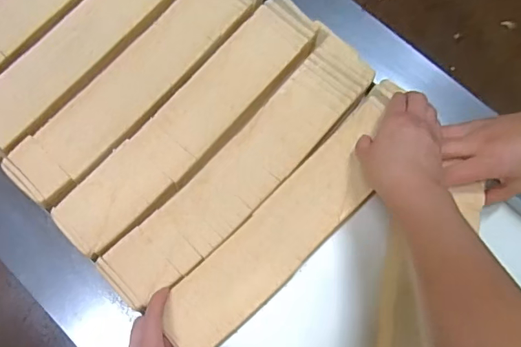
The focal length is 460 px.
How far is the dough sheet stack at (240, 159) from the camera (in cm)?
51.8
